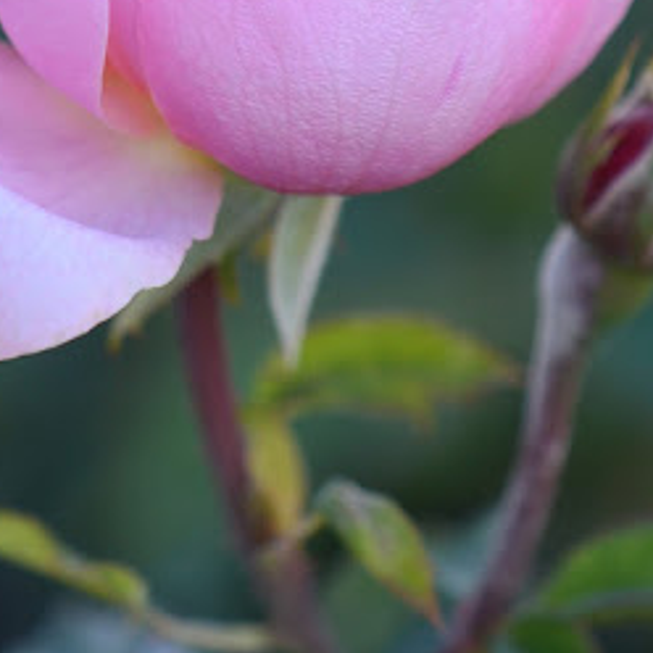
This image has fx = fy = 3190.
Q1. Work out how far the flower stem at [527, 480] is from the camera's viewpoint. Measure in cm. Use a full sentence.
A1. From the lens, the flower stem at [527, 480] is about 31.2 centimeters away.

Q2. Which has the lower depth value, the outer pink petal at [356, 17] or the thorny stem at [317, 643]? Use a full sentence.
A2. Of the two, the outer pink petal at [356, 17] and the thorny stem at [317, 643], the one nearest the camera is the outer pink petal.

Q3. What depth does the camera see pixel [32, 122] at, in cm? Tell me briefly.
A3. From the lens, pixel [32, 122] is about 29.6 centimeters away.

